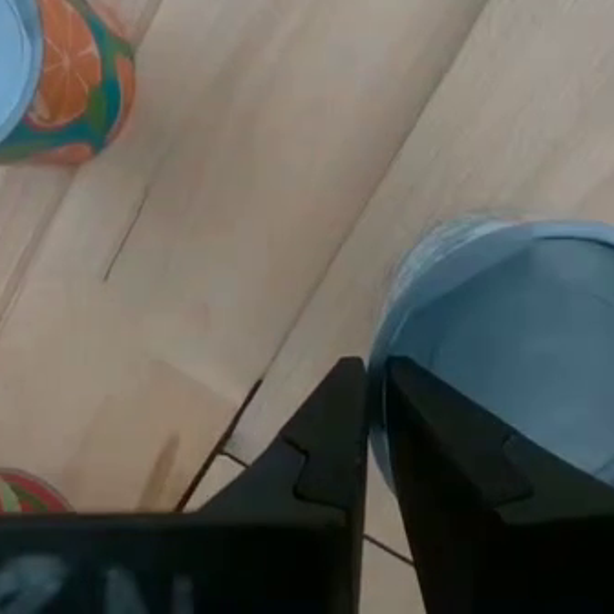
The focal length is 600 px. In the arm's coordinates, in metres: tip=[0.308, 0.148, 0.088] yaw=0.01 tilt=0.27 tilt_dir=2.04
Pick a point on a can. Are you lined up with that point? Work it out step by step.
Can: at (565, 368)
Where the gripper would land: (388, 305)
Error right in the picture ~ 0.034 m
Error up in the picture ~ 0.003 m
Picture right, in the arm's axes = (cos(yaw), sin(yaw)) = (cos(0.01), sin(0.01)) = (1.000, 0.010)
Picture up, in the arm's axes = (-sin(yaw), cos(yaw)) = (-0.010, 1.000)
Move = error right * picture right + error up * picture up = 0.034 * (1.000, 0.010) + 0.003 * (-0.010, 1.000) = (0.034, 0.003) m
New position = tip + move = (0.308, 0.148) + (0.034, 0.003) = (0.342, 0.151) m
Length of the move = sqrt(0.034**2 + 0.003**2) = 0.034 m
Lined up (within 0.02 m)? 0.034 >= 0.02, so no
